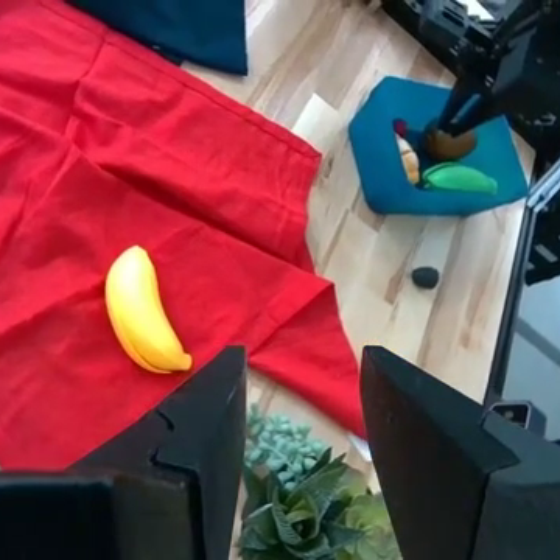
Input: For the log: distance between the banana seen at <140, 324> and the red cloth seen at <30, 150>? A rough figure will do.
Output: Approximately 15 centimetres.
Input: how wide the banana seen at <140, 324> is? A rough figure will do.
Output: Approximately 4 centimetres.
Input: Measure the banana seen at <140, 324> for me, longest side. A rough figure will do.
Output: Approximately 9 centimetres.
